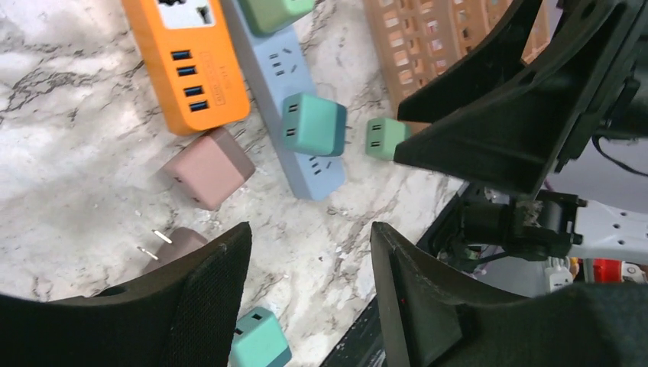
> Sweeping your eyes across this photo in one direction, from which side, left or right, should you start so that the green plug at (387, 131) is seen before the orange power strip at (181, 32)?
Right.
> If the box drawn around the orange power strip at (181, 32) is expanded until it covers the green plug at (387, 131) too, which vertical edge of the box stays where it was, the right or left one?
Left.
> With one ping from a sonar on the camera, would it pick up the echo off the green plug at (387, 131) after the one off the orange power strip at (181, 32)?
Yes.
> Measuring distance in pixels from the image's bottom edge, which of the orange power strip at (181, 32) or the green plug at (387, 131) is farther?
The orange power strip.
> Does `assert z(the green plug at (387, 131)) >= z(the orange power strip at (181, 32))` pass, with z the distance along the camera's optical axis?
Yes.
